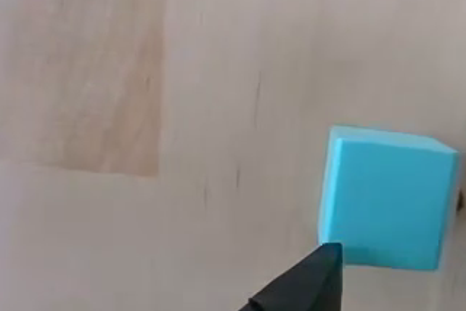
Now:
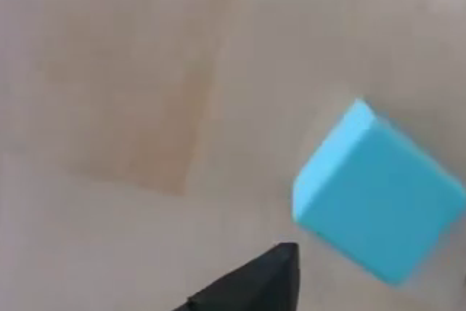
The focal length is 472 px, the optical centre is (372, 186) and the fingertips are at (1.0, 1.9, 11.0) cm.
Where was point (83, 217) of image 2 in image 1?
[70, 210]
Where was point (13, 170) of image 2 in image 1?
[1, 173]
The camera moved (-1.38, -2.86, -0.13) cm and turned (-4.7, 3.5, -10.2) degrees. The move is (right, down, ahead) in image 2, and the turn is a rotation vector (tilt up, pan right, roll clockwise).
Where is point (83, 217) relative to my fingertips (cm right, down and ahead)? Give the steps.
In image 1: (70, 210)
Lens distortion: small
With the camera's turn undone = (70, 210) rotated by (4.7, -3.5, 10.2) degrees = (31, 113)
Shift in y = 113 − 217 = -104 px
Pixels from centre = 113 − 186 = -73 px
Depth = (focal length × move down − pixels from centre × move ahead) ÷ shift = (472 × (-2.86) − (-73) × (-0.13)) ÷ (-104) = (-1349.92 − 9.49) ÷ (-104) = -1359.41 ÷ (-104) = 13.1 cm
Right of the camera = (x − centre x) × depth ÷ focal length = (83 − 372) × 13.1 ÷ 472 = -8.0 cm
Down from the camera = (y − centre y) × depth ÷ focal length = (217 − 186) × 13.1 ÷ 472 = 0.9 cm
Offset = (right, down, depth) − fingertips = (-8.0, 0.9, 13.1) − (1.0, 1.9, 11.0) = (-9.0, -1.0, 2.1) cm
Between the fingers? no
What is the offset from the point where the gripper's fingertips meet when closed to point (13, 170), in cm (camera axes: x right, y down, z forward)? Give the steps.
In image 1: (1, 173)
Lens distortion: small
With the camera's turn undone = (1, 173) rotated by (4.7, -3.5, 10.2) degrees = (-40, 60)
Shift in y = 60 − 170 = -110 px
Pixels from centre = 60 − 186 = -126 px
Depth = (focal length × move down − pixels from centre × move ahead) ÷ shift = (472 × (-2.86) − (-126) × (-0.13)) ÷ (-110) = (-1349.92 − 16.38) ÷ (-110) = -1366.3 ÷ (-110) = 12.4 cm
Right of the camera = (x − centre x) × depth ÷ focal length = (13 − 372) × 12.4 ÷ 472 = -9.4 cm
Down from the camera = (y − centre y) × depth ÷ focal length = (170 − 186) × 12.4 ÷ 472 = -0.4 cm
Offset = (right, down, depth) − fingertips = (-9.4, -0.4, 12.4) − (1.0, 1.9, 11.0) = (-10.4, -2.3, 1.4) cm
Between the fingers? no
